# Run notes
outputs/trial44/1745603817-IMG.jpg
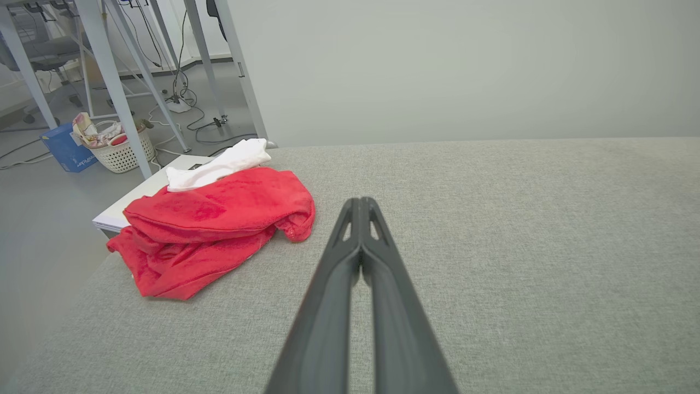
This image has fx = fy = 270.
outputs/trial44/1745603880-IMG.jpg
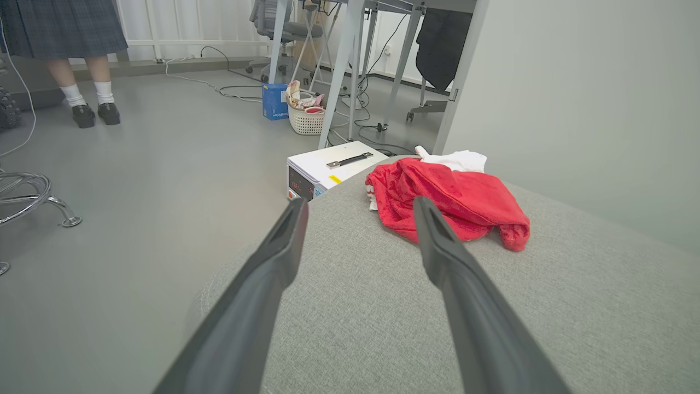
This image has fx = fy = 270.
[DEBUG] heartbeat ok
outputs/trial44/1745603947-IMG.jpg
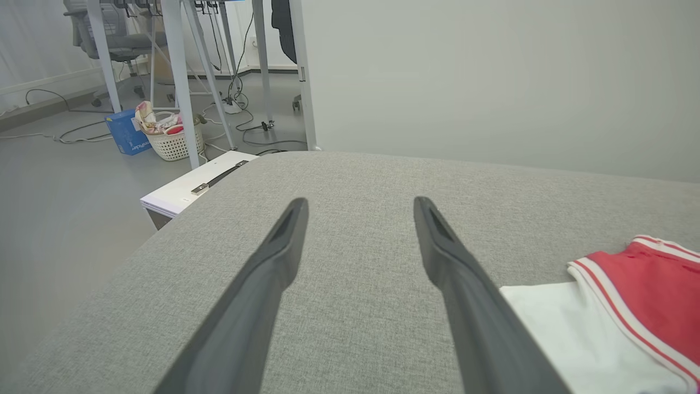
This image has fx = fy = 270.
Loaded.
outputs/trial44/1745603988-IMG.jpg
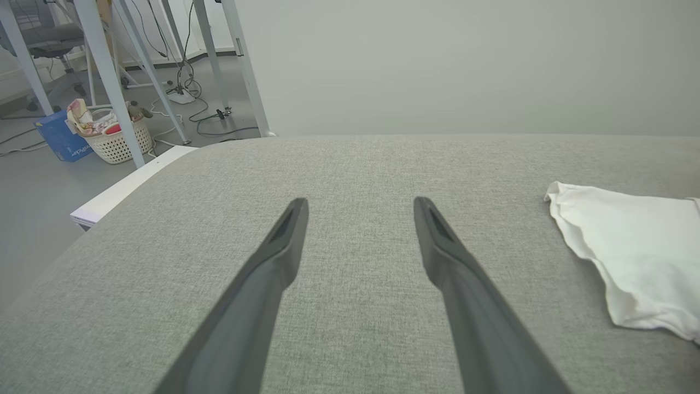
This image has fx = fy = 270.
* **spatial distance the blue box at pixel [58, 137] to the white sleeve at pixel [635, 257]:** 69.2in
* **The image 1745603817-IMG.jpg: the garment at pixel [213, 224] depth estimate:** 10.1in
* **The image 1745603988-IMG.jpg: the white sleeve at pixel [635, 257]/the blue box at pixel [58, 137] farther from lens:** the blue box
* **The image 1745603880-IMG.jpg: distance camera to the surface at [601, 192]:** 23.2in
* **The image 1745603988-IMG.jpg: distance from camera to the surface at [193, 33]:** 92.7in
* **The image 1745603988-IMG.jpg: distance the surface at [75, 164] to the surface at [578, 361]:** 69.6in
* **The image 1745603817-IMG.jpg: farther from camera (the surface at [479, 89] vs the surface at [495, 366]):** the surface at [479, 89]
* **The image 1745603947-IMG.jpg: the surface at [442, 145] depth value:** 25.7in
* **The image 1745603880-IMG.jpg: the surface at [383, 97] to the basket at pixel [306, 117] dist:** 47.2in
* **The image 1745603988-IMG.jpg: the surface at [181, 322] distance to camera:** 6.7in
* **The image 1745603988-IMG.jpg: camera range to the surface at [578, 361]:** 5.2in
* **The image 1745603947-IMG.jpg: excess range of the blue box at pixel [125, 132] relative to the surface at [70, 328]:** 42.4in
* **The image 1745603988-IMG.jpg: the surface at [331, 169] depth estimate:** 11.6in
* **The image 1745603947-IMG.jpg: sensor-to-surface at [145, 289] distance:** 9.6in
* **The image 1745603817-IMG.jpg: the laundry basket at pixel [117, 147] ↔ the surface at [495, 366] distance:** 59.0in
